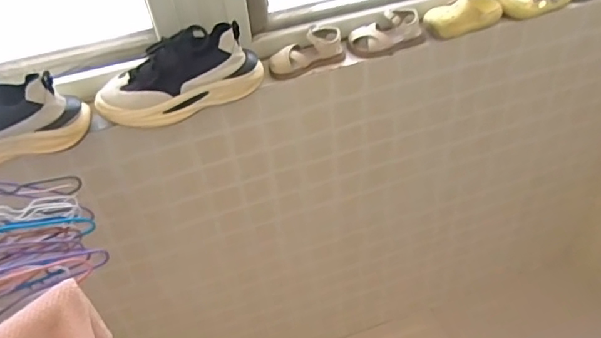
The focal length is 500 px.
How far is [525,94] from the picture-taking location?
1.267m

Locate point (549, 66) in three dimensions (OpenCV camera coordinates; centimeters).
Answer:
(61.2, -25.3, 123.8)

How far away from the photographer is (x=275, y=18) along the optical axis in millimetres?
1011

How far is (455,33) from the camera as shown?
102.4 centimetres

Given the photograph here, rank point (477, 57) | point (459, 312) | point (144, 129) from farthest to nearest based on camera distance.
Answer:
1. point (459, 312)
2. point (477, 57)
3. point (144, 129)

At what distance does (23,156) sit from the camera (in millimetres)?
887

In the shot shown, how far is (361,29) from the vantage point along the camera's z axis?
3.327ft

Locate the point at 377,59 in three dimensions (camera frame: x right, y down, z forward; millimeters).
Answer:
(153, -218, 1005)

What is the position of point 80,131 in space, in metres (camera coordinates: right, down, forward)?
(-0.392, -0.067, 0.896)

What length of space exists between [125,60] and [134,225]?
0.354 meters

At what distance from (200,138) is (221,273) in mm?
438

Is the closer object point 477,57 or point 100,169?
point 100,169

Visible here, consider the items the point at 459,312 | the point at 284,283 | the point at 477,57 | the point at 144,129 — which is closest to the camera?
the point at 144,129

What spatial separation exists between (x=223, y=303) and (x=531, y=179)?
968mm

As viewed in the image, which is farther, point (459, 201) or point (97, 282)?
point (459, 201)

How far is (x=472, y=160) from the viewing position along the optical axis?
1.344 metres

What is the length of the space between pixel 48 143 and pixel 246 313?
0.790m

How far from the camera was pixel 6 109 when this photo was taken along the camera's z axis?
0.825 metres

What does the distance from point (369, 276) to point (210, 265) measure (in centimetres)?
47.3

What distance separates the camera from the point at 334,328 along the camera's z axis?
5.298 ft

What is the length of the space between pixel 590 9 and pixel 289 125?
733 mm

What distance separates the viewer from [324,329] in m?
1.610
